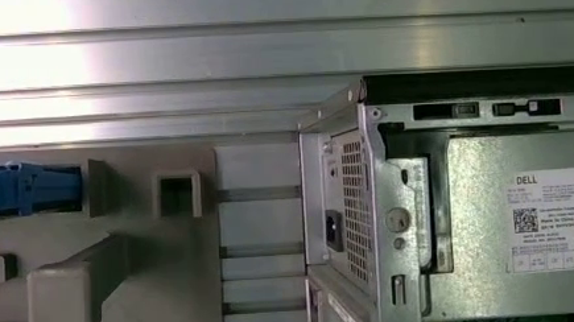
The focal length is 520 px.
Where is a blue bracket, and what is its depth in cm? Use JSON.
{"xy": [13, 189], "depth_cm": 21.8}
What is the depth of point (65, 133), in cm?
37.1
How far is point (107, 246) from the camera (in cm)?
30.9
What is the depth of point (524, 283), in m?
0.215
